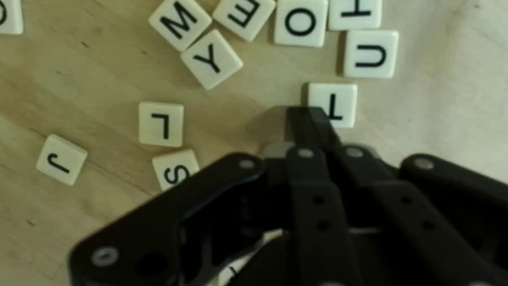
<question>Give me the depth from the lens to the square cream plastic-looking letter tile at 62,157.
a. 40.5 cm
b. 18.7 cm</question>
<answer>b.</answer>
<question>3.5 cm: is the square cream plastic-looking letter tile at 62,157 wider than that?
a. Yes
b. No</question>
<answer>b.</answer>
